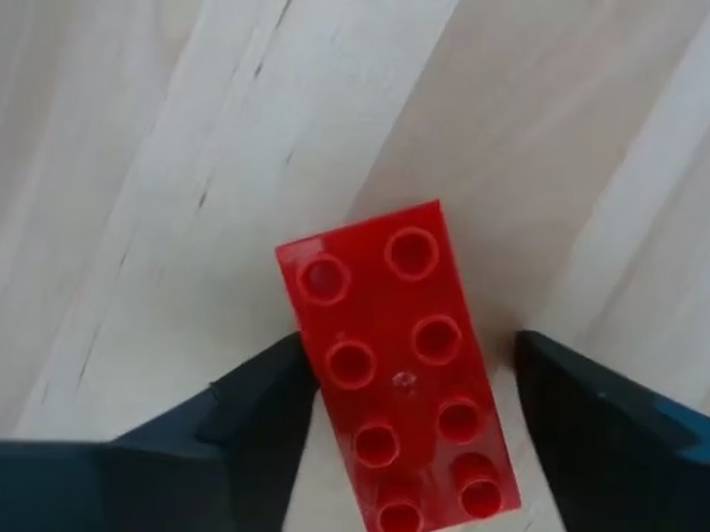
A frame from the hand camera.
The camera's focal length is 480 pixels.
Estimate depth: the red block at (400, 368).
A: 19.2 centimetres B: 8.6 centimetres C: 28.7 centimetres D: 12.9 centimetres
=> B
